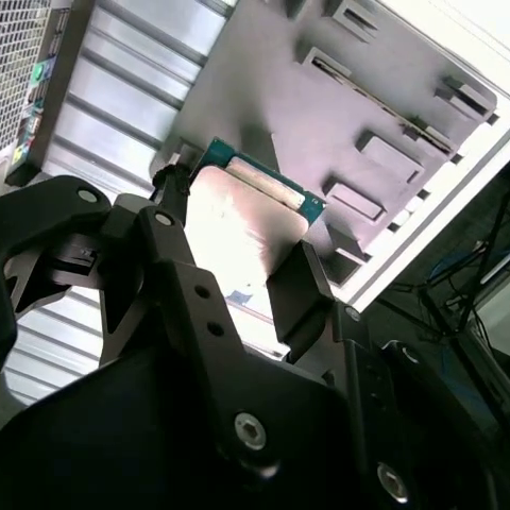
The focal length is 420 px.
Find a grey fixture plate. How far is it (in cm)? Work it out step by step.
Position in the image: (255, 85)
Opposite edges: (209, 59), (431, 175)
Apparent span = √((431 − 209)² + (175 − 59)²) = 250 px
Physical span ≈ 21.5 cm
Depth = focal length × physical span / apparent span = 420 × 21.5 / 250 = 36.1 cm
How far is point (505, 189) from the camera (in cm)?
123.6
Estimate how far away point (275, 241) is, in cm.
15.9
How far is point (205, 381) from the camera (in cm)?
6.8
